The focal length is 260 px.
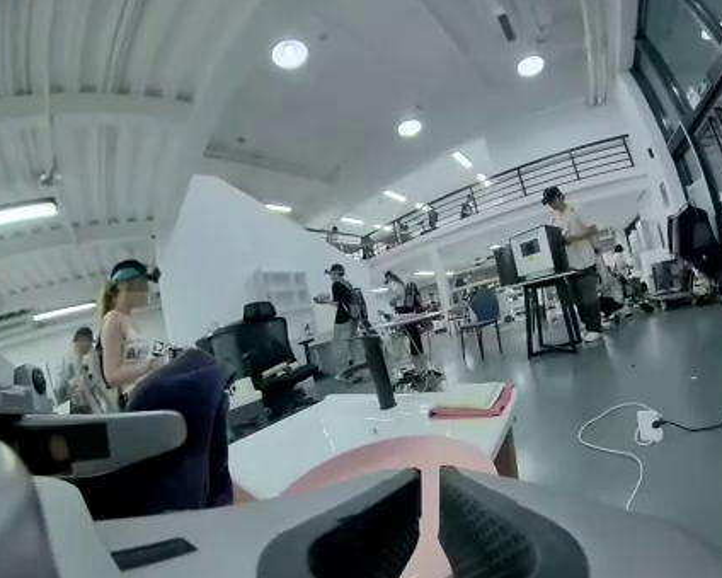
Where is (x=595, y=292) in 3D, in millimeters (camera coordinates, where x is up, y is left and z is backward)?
(77, -2376, -2003)

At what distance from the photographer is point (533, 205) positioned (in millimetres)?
4567

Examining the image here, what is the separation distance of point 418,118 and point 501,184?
2285 millimetres

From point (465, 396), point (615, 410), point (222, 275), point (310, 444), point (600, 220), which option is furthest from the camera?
point (600, 220)

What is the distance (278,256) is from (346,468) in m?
4.048

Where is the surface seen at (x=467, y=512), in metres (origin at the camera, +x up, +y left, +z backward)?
(-0.074, -0.032, -0.061)

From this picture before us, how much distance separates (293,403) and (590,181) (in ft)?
20.228

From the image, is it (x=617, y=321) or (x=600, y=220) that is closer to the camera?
(x=617, y=321)

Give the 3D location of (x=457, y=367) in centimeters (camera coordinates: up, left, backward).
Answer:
(-83.7, -102.7, -256.2)

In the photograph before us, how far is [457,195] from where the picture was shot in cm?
579.1

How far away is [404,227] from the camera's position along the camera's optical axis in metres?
6.112

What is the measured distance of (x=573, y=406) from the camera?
3.231ft

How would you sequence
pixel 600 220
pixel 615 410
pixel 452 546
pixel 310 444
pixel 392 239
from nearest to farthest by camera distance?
pixel 452 546 < pixel 310 444 < pixel 615 410 < pixel 600 220 < pixel 392 239

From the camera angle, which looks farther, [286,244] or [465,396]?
[286,244]

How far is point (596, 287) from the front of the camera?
2139 millimetres

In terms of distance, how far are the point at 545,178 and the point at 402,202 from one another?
3400 millimetres

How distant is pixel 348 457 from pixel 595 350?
2493 millimetres

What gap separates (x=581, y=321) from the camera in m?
2.116

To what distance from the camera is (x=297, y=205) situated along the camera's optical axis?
6.299m

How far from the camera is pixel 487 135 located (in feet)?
16.969

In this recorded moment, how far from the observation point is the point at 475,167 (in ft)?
17.921

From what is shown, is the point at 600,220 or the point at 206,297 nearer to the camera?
the point at 206,297

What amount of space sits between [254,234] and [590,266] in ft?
14.028
